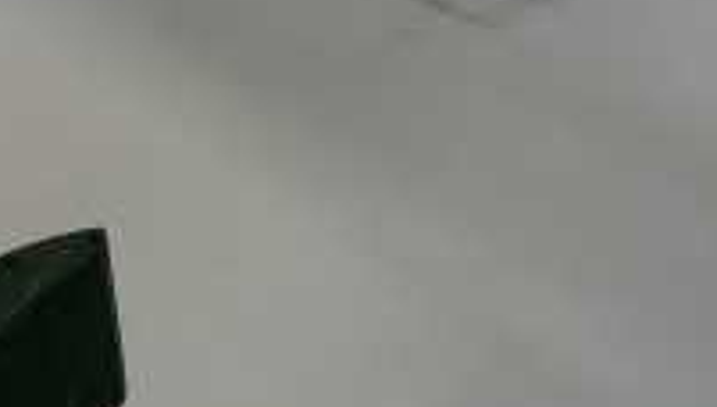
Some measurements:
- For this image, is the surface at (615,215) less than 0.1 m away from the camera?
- No.
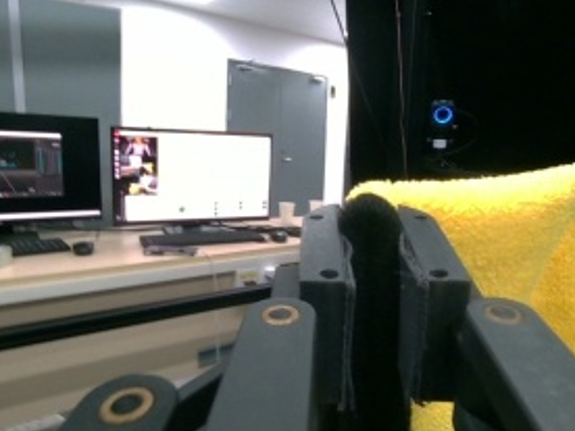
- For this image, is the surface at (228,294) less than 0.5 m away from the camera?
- No.
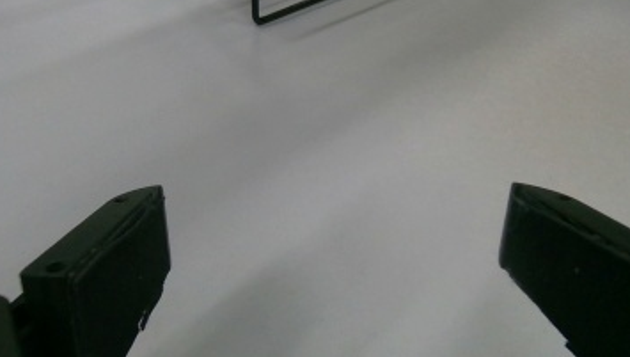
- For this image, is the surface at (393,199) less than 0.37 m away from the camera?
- Yes.
